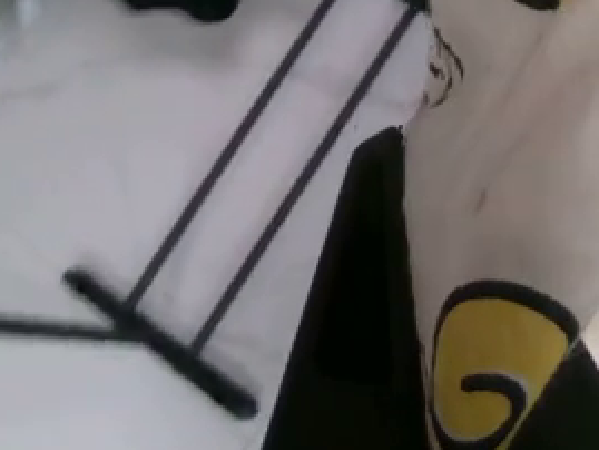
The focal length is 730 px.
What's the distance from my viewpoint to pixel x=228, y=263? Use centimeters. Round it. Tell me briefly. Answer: Somewhere near 123 cm.
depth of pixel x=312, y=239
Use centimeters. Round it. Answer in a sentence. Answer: The camera is 119 cm from pixel x=312, y=239.
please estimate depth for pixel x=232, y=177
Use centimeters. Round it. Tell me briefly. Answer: 126 cm, roughly.
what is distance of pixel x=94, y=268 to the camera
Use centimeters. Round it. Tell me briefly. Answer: Depth: 130 cm.
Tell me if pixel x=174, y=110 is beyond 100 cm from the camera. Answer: yep
